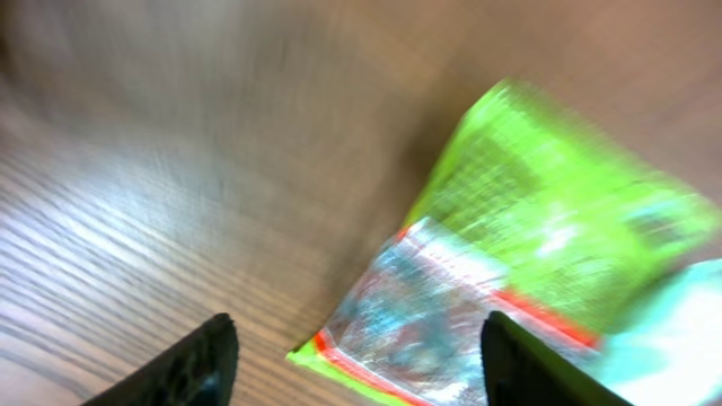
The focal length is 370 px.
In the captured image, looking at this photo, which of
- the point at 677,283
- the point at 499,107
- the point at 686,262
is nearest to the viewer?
the point at 499,107

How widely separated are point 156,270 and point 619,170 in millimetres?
237

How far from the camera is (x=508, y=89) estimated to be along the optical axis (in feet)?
0.540

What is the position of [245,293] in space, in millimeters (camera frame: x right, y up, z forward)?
(-61, -47, 191)

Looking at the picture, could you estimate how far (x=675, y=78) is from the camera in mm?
167

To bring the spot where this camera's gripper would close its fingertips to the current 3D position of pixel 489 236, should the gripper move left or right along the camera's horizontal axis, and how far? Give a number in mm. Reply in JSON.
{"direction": "right", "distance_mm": 57}

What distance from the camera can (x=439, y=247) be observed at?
6.34 inches

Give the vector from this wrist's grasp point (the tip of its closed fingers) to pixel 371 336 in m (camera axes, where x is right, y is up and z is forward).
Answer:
(0.006, -0.030, 0.081)

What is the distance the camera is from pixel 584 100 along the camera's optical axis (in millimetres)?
168

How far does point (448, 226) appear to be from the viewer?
0.159 meters

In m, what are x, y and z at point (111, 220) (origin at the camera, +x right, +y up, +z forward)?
(-0.120, -0.008, 0.174)

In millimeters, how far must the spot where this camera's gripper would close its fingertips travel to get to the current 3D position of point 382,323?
83

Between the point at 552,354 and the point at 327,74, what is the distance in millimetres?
133

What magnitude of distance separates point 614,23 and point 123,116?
8.61 inches

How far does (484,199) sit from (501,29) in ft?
0.240

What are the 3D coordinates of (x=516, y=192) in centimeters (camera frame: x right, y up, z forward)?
(6.7, 0.5, 15.9)

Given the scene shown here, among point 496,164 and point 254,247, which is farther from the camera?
point 254,247

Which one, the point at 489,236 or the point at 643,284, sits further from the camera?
the point at 643,284

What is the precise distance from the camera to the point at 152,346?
0.198 metres

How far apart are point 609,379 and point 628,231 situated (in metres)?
0.075

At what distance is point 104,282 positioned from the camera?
184 mm

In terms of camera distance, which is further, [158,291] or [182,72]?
[158,291]

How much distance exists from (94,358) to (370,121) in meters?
0.197

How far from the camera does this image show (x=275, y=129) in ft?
0.540

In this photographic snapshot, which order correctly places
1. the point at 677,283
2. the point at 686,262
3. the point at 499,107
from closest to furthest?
1. the point at 499,107
2. the point at 677,283
3. the point at 686,262

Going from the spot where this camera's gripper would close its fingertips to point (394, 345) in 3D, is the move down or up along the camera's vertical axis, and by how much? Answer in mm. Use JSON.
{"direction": "down", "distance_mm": 35}

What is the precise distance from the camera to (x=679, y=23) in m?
0.160
